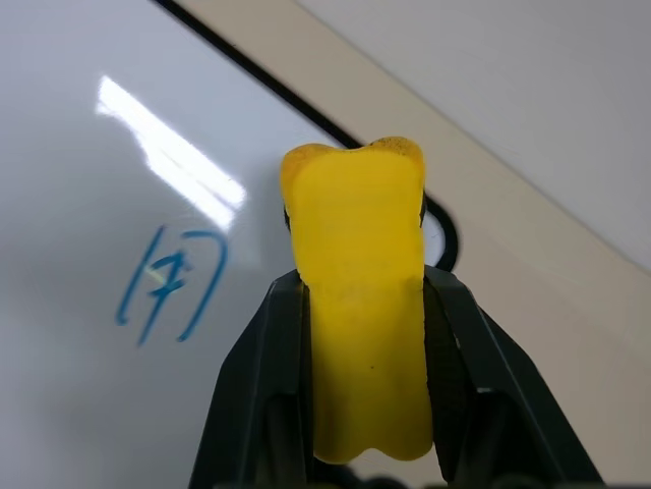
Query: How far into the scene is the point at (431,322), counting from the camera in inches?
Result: ~3.2 inches.
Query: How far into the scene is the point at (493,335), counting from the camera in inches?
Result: ~2.8 inches.
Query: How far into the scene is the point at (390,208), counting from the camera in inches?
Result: ~3.7 inches.
